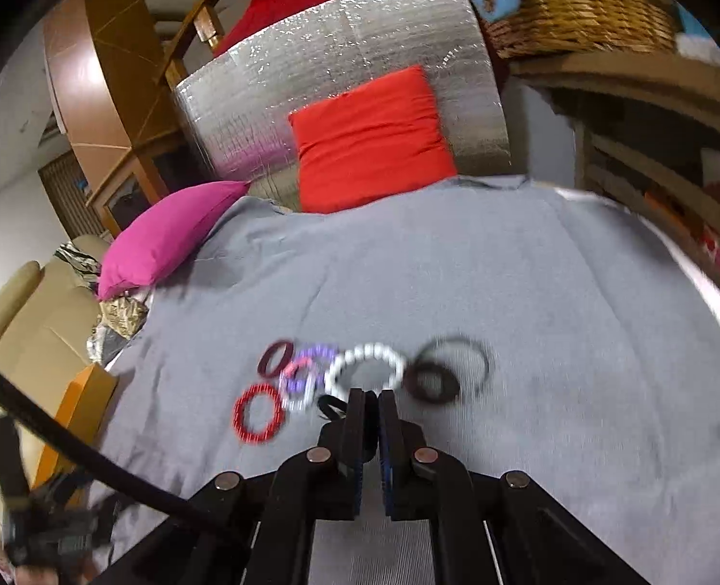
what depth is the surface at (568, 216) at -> It's about 0.32 m away.
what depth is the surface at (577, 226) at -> It's about 0.30 m away.
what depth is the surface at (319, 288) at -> It's about 0.39 m away.
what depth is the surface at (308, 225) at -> It's about 0.60 m away.
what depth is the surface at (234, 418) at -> It's about 0.25 m away.
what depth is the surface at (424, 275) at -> It's about 0.33 m away.
